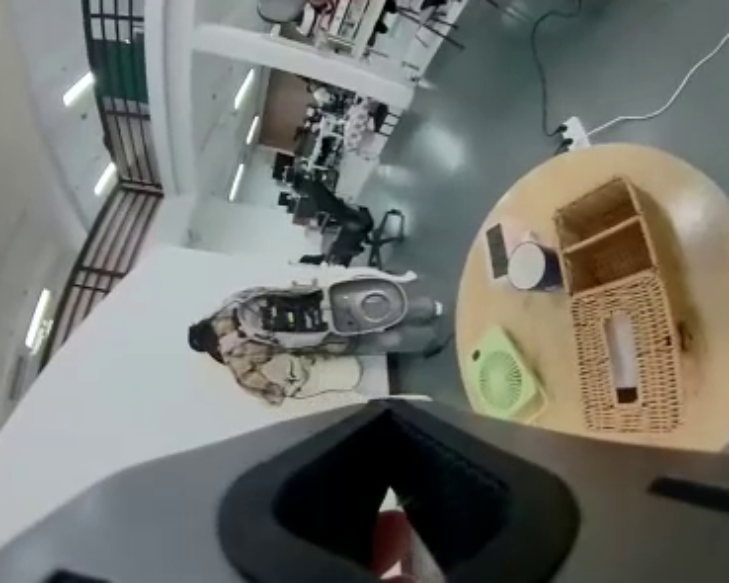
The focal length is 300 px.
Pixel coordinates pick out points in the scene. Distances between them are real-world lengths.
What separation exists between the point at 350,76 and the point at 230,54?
3.986 feet

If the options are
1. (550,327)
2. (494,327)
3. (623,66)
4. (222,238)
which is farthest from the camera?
(222,238)

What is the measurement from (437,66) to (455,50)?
30.5 centimetres

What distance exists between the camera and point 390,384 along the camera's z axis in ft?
8.001

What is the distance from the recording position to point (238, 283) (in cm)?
220.4

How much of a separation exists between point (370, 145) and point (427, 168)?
58.53 inches

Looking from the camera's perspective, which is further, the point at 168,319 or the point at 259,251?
the point at 259,251

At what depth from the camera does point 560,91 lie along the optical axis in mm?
1079

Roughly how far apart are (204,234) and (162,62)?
3.449 meters

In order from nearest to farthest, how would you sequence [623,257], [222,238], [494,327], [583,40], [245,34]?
[623,257] → [494,327] → [583,40] → [245,34] → [222,238]

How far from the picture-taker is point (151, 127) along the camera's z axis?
288.6 centimetres

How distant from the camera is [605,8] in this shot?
0.731 meters

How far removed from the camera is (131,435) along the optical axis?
1.510 meters

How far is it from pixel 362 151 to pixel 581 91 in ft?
9.499

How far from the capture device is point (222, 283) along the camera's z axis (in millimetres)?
2158

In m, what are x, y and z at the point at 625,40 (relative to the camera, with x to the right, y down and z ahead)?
(1.090, -1.006, 0.703)

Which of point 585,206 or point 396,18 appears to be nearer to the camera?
point 585,206

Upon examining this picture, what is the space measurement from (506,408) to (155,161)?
4628mm

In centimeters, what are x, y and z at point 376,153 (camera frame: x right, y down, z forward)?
(14.3, -179.1, 358.8)

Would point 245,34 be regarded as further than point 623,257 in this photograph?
Yes

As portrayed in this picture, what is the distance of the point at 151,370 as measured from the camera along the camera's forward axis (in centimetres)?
171.6

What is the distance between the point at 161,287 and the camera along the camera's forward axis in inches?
76.95

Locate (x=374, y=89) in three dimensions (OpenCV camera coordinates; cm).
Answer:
(8.3, -207.0, 263.8)
